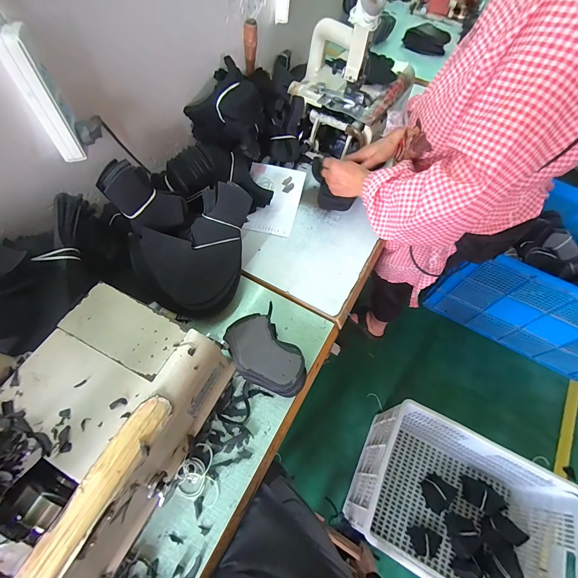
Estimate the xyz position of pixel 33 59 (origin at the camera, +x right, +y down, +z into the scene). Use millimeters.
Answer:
(-319, -287, 378)

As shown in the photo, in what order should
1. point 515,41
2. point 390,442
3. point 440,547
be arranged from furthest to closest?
point 440,547 → point 390,442 → point 515,41

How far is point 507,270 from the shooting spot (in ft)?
3.62

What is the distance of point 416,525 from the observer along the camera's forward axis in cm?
103.4

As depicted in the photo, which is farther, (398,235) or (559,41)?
(398,235)

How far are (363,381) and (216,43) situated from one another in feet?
3.98

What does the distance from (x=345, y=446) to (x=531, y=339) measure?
91.7 centimetres

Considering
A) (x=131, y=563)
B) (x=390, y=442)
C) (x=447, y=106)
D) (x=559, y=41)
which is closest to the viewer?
(x=559, y=41)

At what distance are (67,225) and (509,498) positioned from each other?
1545 mm

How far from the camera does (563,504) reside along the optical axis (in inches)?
36.22

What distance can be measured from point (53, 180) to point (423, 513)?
55.59 inches

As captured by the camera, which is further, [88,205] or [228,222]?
[228,222]

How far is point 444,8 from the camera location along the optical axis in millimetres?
1205

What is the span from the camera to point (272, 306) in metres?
0.64

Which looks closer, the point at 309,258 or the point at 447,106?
the point at 447,106

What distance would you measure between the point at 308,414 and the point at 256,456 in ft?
2.45

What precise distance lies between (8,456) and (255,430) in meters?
0.32

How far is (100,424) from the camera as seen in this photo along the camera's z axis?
1.262 ft

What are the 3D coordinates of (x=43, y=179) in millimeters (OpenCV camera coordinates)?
(-421, -188, 518)

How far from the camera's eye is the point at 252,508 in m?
0.49

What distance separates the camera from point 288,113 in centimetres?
75.0

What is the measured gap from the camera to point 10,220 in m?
0.50

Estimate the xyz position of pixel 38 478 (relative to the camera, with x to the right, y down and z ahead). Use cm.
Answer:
(-30.1, 22.8, 36.3)
